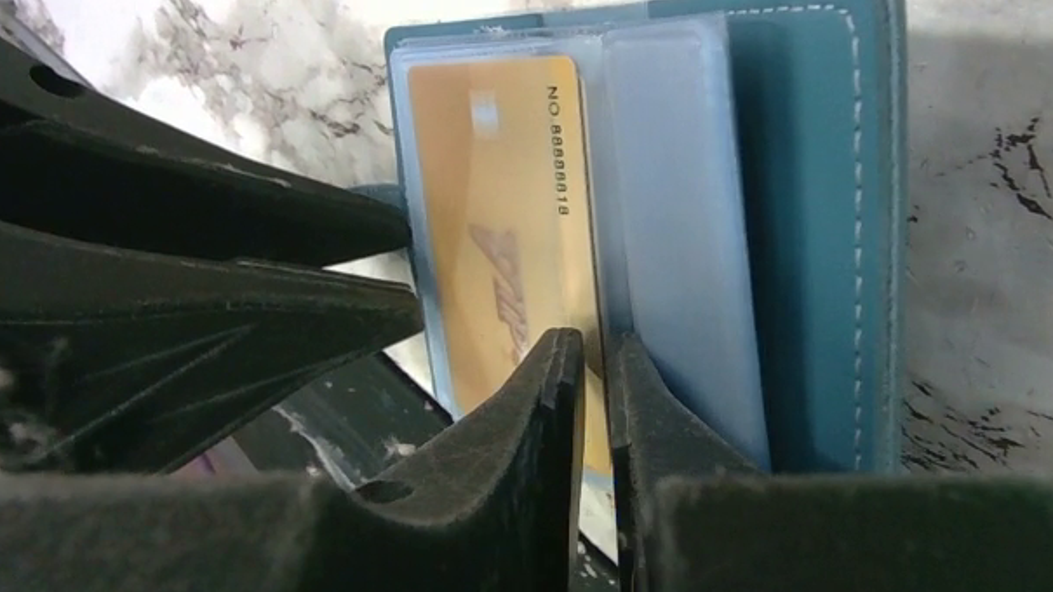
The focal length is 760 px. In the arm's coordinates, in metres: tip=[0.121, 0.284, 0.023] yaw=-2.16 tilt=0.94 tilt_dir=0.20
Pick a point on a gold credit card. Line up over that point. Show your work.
Gold credit card: pixel (491, 108)
Where the gripper would land: (599, 346)
Offset right in the image ≈ -0.026 m
Offset up in the image ≈ 0.045 m
Image right, in the arm's axes = (cos(yaw), sin(yaw)) = (cos(-2.16), sin(-2.16)) = (-0.556, -0.831)
Image up, in the arm's axes = (-sin(yaw), cos(yaw)) = (0.831, -0.556)
Move = offset right × image right + offset up × image up = -0.026 × (-0.556, -0.831) + 0.045 × (0.831, -0.556) = (0.052, -0.003) m
New position = tip + move = (0.121, 0.284) + (0.052, -0.003) = (0.173, 0.281) m
Distance to move = √(0.052² + (-0.003)²) = 0.052 m
Already lined up (within 0.02 m)? 0.052 ≥ 0.02, so no
